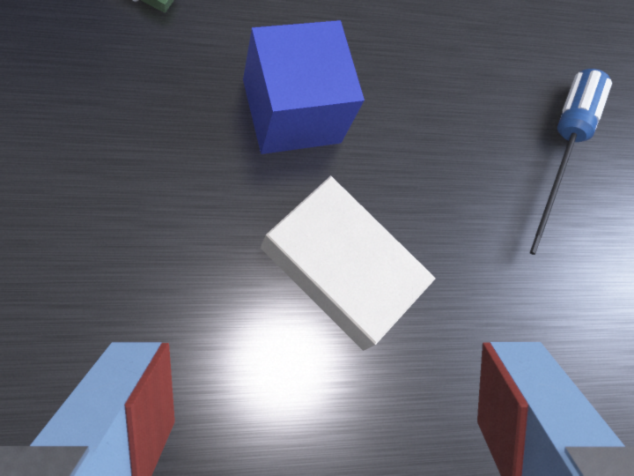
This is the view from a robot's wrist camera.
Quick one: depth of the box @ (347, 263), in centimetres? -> 26.1 centimetres
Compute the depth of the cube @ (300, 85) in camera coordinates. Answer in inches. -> 10.2 inches
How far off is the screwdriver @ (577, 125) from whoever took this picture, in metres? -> 0.315 metres
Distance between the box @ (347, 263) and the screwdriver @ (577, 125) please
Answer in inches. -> 5.9 inches
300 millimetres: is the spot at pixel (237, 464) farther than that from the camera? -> No
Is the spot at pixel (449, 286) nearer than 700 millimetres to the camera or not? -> Yes
